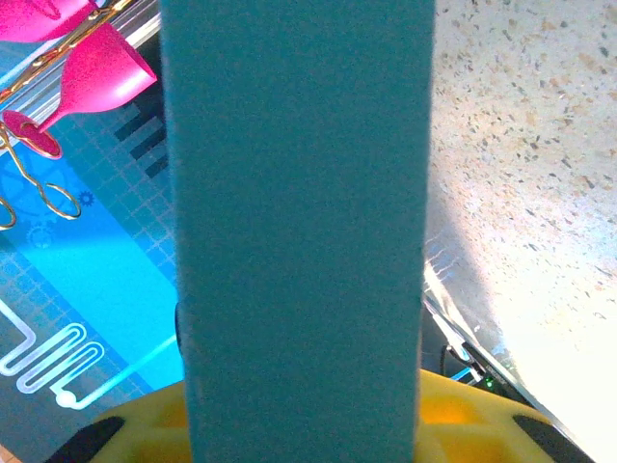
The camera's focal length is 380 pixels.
Can you tell how far the surface at <535, 310> is from the camera?
[a] 15 inches
[b] 27 inches
[c] 9 inches
[d] 5 inches
[c] 9 inches

distance from camera to the surface at <569, 209>?
[a] 3 inches
[b] 5 inches
[b] 5 inches

Distance of the surface at <442, 70> from the lens?
[a] 3 inches
[b] 6 inches
[b] 6 inches

need distance the surface at <442, 70> to the surface at <535, 310>
[a] 4 inches
[b] 3 inches
[c] 10 inches
[d] 6 inches
[d] 6 inches

Next: the surface at <58, 73> or the surface at <438, 200>, which is closer to the camera?
[a] the surface at <438, 200>
[b] the surface at <58, 73>
[a] the surface at <438, 200>

What's the as-the-crow-flies distance from the surface at <438, 200> to the surface at <569, 209>?
[a] 5 inches
[b] 21 inches
[c] 11 inches
[a] 5 inches

What is the distance between the camera and the surface at <107, 339>?
[a] 31 inches
[b] 17 inches
[a] 31 inches

